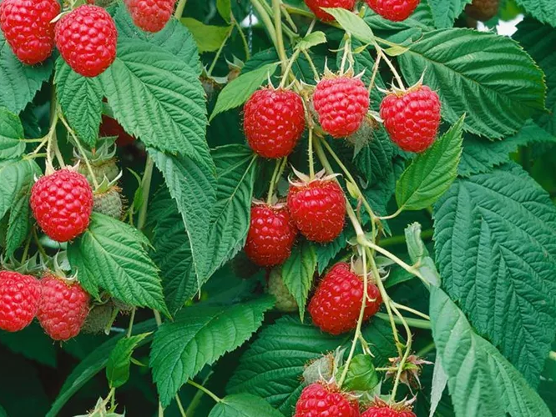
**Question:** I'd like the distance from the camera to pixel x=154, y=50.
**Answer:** 526 millimeters

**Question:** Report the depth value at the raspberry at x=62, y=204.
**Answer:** 487 millimeters

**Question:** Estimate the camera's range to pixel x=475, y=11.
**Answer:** 650 millimeters

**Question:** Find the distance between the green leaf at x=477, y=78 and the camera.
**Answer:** 560 millimeters

